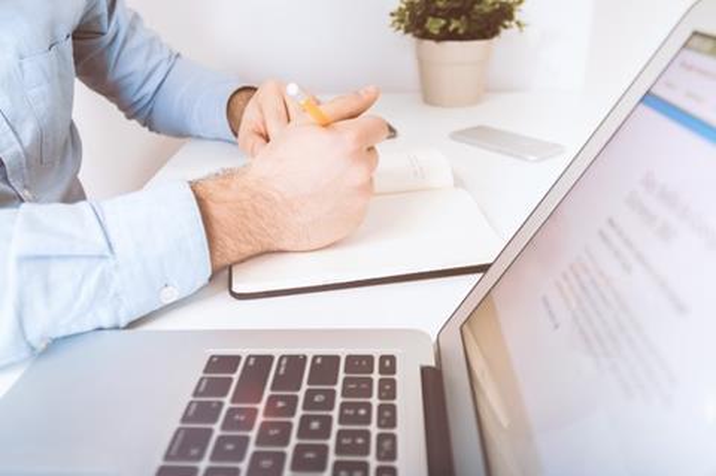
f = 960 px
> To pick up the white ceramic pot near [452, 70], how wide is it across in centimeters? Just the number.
8.2
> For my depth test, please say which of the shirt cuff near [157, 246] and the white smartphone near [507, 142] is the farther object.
white smartphone
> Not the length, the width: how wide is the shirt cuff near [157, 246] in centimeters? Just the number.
9.1
